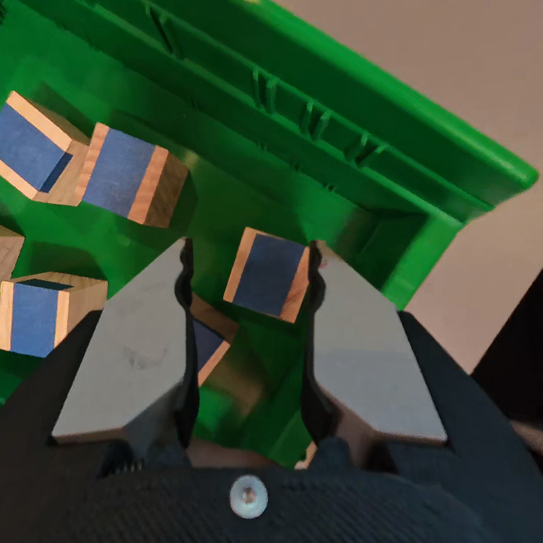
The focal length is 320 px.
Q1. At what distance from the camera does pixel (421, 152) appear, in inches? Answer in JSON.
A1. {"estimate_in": 4.4}

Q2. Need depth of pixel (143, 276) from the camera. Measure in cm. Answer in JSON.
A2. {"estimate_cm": 10.3}

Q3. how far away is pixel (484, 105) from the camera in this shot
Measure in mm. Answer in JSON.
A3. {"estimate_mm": 189}

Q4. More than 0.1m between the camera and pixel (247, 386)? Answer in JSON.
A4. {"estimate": true}

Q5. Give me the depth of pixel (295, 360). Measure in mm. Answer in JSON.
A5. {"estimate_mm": 207}

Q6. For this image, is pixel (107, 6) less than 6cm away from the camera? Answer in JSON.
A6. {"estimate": false}

